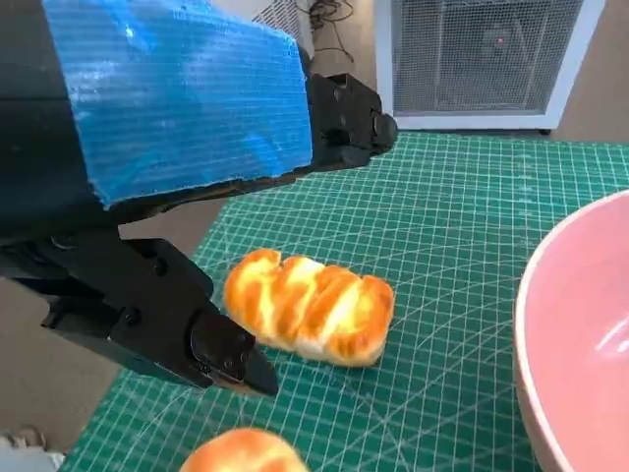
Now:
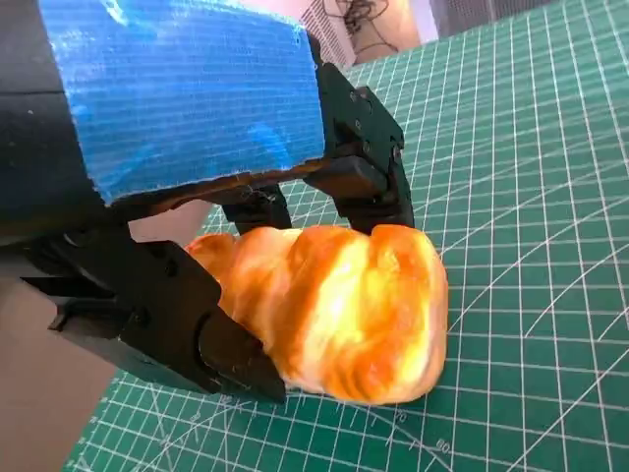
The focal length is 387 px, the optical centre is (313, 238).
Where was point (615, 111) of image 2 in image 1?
[486, 231]
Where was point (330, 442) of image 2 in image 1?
[307, 390]
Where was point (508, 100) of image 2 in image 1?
[435, 201]
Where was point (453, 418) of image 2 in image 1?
[375, 384]
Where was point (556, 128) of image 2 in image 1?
[456, 231]
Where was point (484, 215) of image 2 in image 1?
[408, 276]
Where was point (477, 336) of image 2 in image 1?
[393, 344]
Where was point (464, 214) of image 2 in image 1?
[397, 272]
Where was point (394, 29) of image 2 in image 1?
[354, 39]
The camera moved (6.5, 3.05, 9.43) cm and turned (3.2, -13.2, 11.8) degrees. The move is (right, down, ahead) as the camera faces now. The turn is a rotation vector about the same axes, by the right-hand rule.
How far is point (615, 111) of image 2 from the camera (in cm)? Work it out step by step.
In image 1: (486, 231)
Lens distortion: small
With the camera's turn undone = (486, 231) rotated by (-3.2, 13.2, -11.8) degrees = (603, 203)
Shift in y = 203 − 111 = 92 px
Pixels from centre = 203 − 238 = -35 px
Depth = (focal length × move down − pixels from centre × move ahead) / shift = (387 × 3.05 − (-35) × 9.43) / 92 = (1180.35 − (-330.05)) / 92 = 1510.4 / 92 = 16.4 cm
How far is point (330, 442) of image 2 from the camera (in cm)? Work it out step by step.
In image 1: (307, 390)
Lens distortion: small
With the camera's turn undone = (307, 390) rotated by (-3.2, 13.2, -11.8) degrees = (434, 409)
Shift in x = 434 − 330 = 104 px
Pixels from centre = 434 − 313 = 121 px
Depth = (focal length × move right − pixels from centre × move ahead) / shift = (387 × 6.5 − 121 × 9.43) / 104 = (2515.5 − 1141.03) / 104 = 1374.47 / 104 = 13.2 cm
